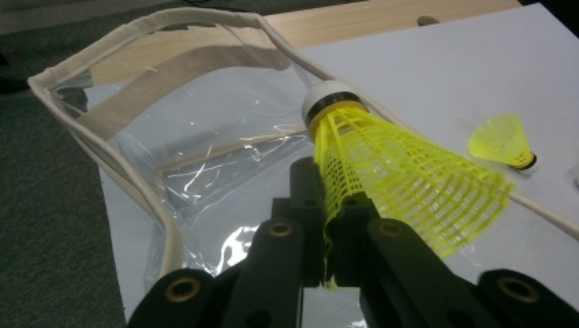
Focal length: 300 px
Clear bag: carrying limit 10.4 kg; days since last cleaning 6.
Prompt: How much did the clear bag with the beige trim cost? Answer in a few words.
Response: Can't tell from the photo.

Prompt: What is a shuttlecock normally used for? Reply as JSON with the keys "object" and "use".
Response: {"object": "shuttlecock", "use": "being hit back and forth with rackets in badminton"}

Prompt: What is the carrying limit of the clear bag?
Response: The carrying limit of the clear bag is 10.4 kg.

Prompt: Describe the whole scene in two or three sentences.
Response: A black gripper reaches in from the bottom of the view, with a yellow shuttlecock at its fingertips. Below are a clear plastic bag with beige edging and a second yellow shuttlecock on a white surface. Pale wood shows at the top, and a dark grey floor is visible on the left.

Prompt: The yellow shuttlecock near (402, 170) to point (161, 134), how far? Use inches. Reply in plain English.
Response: The segment joining the yellow shuttlecock near (402, 170) and point (161, 134) has a length of 11.5 inches.

